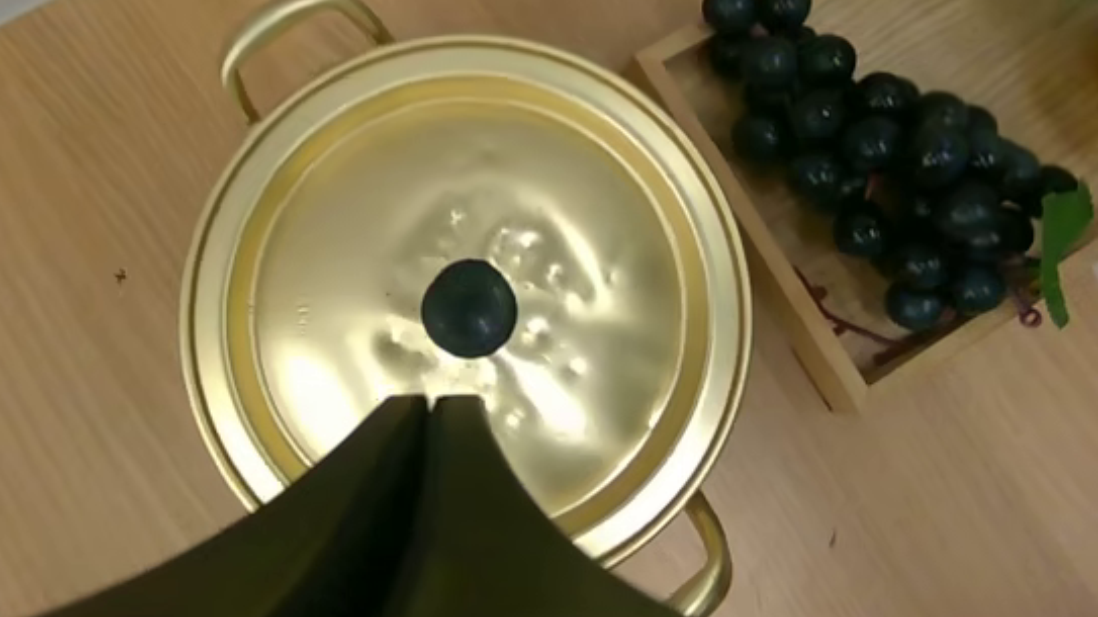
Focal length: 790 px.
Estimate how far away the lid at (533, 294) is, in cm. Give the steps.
Real span ≈ 17.0 cm
Edge pixels: (195, 233), (750, 334)
Span in the image = sqrt((750 - 195)^2 + (334 - 233)^2) = 564 px
Depth = focal length * real span / span in the image = 790 * 17.0 / 564 = 23.8 cm
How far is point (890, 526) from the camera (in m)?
0.307
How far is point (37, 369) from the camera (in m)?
0.298
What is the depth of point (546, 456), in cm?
23.3
